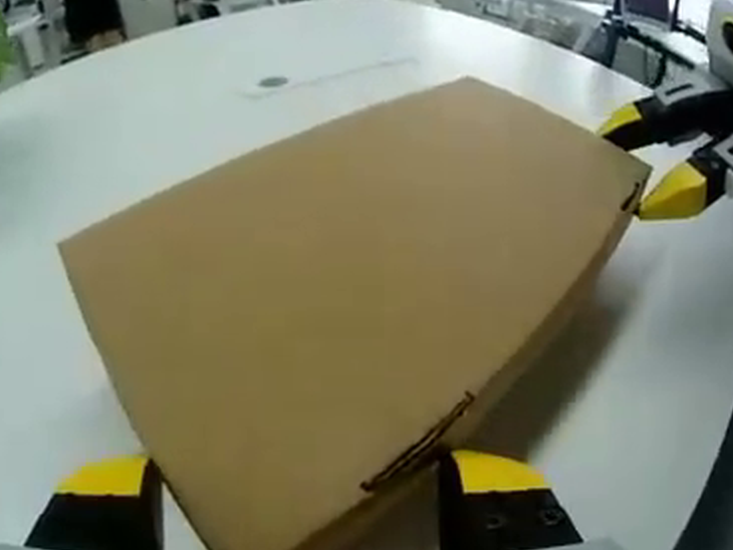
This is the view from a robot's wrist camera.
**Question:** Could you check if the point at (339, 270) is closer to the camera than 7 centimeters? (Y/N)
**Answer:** N

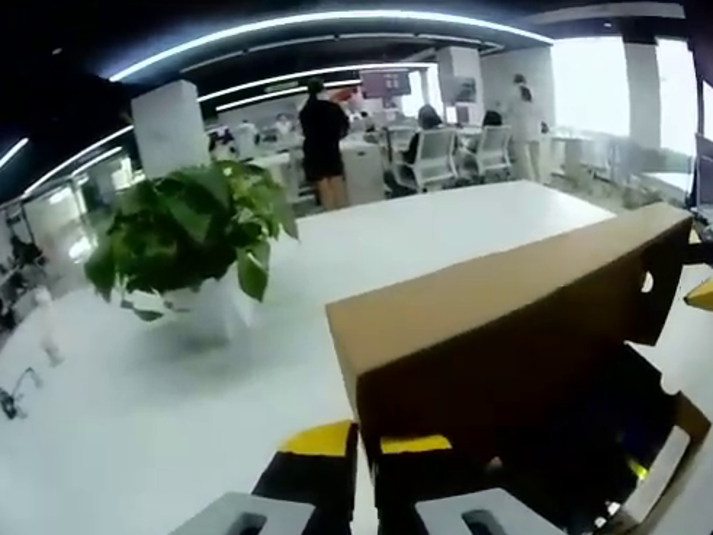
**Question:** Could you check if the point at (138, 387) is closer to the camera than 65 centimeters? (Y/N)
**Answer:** Y

